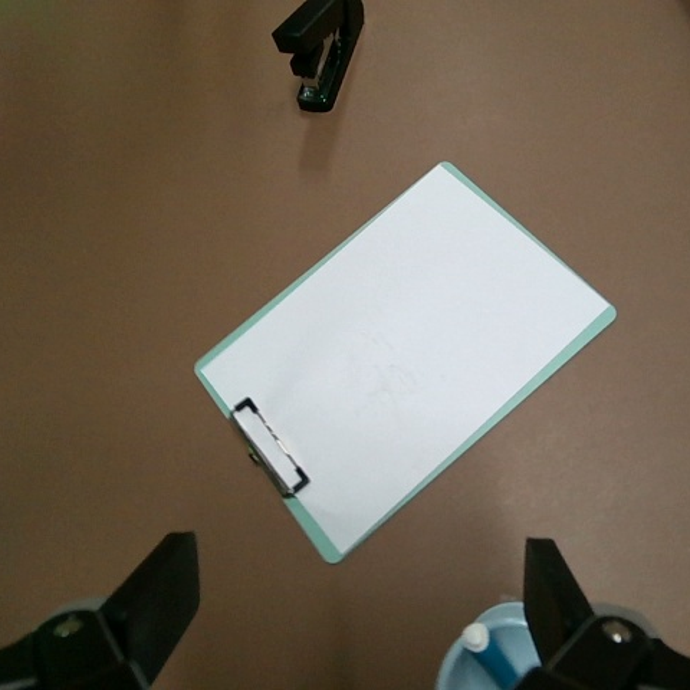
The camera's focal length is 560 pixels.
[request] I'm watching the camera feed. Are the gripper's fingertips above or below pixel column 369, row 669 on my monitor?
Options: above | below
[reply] above
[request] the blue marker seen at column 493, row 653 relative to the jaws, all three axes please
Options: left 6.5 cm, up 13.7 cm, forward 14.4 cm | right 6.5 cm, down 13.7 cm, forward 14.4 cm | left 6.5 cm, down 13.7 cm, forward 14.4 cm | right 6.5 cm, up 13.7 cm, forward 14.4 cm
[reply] right 6.5 cm, down 13.7 cm, forward 14.4 cm
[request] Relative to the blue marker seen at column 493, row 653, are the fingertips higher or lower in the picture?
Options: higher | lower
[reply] higher
